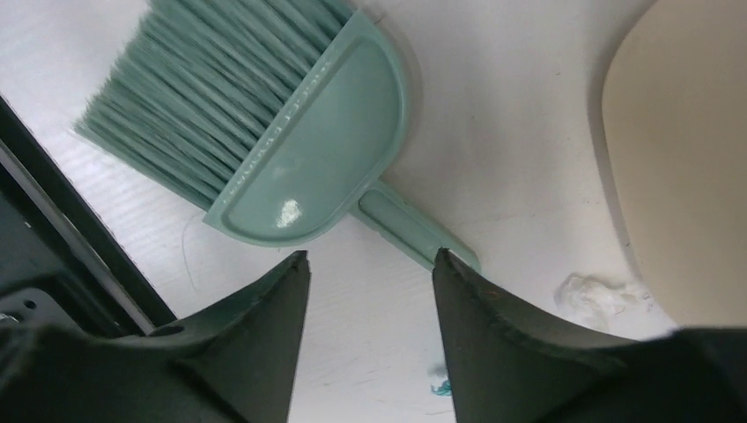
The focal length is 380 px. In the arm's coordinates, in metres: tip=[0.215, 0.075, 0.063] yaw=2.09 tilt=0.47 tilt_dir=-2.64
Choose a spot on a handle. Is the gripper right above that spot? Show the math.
Handle: pixel (416, 233)
Going straight down, the gripper lands at: (370, 211)
Offset right in the picture: about 0.024 m
Offset up in the picture: about -0.013 m
Picture right, in the arm's axes = (cos(yaw), sin(yaw)) = (cos(2.09), sin(2.09)) = (-0.496, 0.868)
Picture up, in the arm's axes = (-sin(yaw), cos(yaw)) = (-0.868, -0.496)
Move = offset right * picture right + offset up * picture up = 0.024 * (-0.496, 0.868) + (-0.013) * (-0.868, -0.496) = (-0.001, 0.027) m
Goal = tip + move = (0.215, 0.075) + (-0.001, 0.027) = (0.214, 0.102) m
Distance to move = sqrt((-0.001)^2 + 0.027^2) = 0.027 m
Lined up (within 0.02 m)? 0.027 >= 0.02, so no
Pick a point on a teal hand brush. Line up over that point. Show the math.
Teal hand brush: pixel (247, 106)
Going straight down, the gripper lands at: (370, 211)
Offset right in the picture: about -0.056 m
Offset up in the picture: about 0.054 m
Picture right, in the arm's axes = (cos(yaw), sin(yaw)) = (cos(2.09), sin(2.09)) = (-0.496, 0.868)
Picture up, in the arm's axes = (-sin(yaw), cos(yaw)) = (-0.868, -0.496)
Move = offset right * picture right + offset up * picture up = -0.056 * (-0.496, 0.868) + 0.054 * (-0.868, -0.496) = (-0.019, -0.075) m
Goal = tip + move = (0.215, 0.075) + (-0.019, -0.075) = (0.196, 0.000) m
Distance to move = sqrt((-0.019)^2 + (-0.075)^2) = 0.077 m
Lined up before the move (within 0.02 m)? 0.077 >= 0.02, so no
